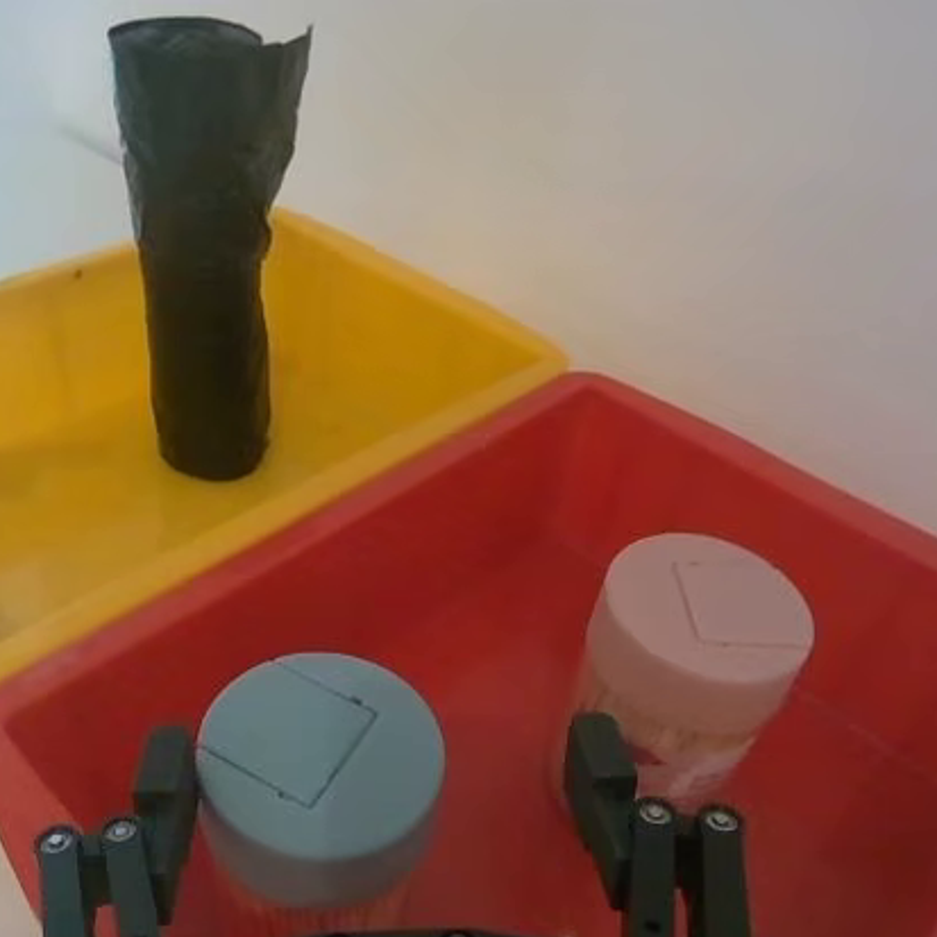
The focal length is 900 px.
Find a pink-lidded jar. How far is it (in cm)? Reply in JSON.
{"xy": [697, 636], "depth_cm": 20.3}
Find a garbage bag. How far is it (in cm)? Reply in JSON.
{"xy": [209, 91], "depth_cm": 25.6}
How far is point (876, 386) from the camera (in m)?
0.308
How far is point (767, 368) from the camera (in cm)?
33.2
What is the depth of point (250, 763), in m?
0.169
